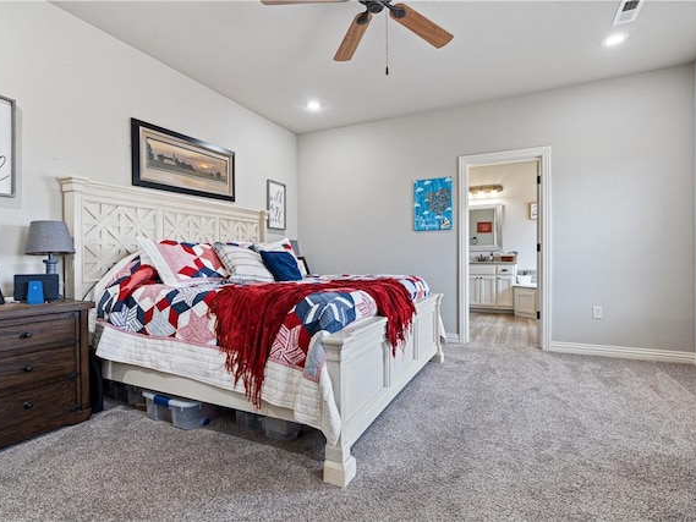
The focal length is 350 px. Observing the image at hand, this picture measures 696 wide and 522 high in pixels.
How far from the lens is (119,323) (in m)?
2.24

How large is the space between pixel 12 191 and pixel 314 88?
2536mm

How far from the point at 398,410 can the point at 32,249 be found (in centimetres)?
237

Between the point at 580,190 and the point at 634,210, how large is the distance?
1.61ft

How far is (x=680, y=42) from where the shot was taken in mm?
2719

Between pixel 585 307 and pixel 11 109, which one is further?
pixel 585 307

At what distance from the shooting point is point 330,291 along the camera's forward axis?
6.15ft

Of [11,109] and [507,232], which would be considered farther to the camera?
[507,232]

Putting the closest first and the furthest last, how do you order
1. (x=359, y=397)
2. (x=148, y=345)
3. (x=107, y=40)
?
1. (x=359, y=397)
2. (x=148, y=345)
3. (x=107, y=40)

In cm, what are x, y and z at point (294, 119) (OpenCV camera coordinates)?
(-65, -173, 430)

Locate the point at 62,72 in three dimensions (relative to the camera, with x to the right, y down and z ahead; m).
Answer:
(-1.93, -1.28, 2.43)

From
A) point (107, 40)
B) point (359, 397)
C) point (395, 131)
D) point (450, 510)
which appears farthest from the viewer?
point (395, 131)

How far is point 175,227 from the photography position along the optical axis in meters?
3.15

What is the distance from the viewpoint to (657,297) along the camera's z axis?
3193mm

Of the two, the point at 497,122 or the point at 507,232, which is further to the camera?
the point at 507,232

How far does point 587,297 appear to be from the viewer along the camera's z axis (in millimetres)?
3430

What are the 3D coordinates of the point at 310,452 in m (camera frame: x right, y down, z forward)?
(-0.19, 0.95, 1.74)

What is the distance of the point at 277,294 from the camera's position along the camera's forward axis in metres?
1.84

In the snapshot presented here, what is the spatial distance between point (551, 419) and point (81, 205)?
10.9 feet

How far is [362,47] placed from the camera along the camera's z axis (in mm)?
2816

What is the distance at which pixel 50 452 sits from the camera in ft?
5.82

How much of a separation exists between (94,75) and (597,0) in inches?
138

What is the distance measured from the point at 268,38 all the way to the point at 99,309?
2.31 metres
